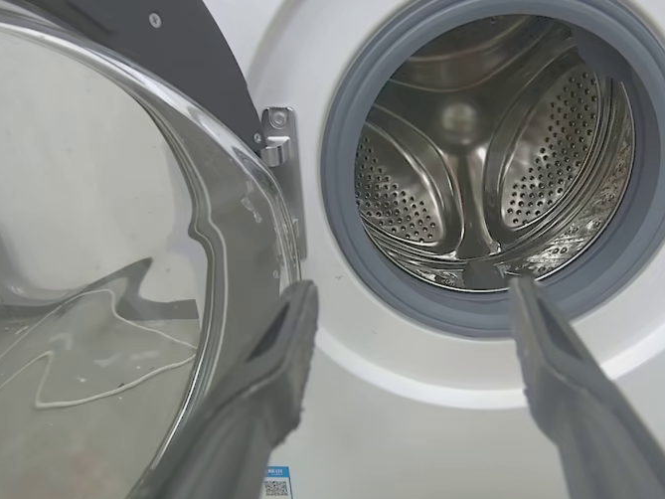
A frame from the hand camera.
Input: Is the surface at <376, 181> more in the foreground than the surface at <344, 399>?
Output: No.
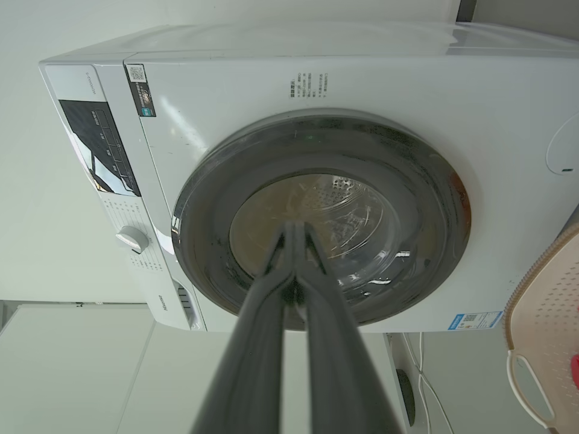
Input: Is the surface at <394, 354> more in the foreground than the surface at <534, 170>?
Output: No.
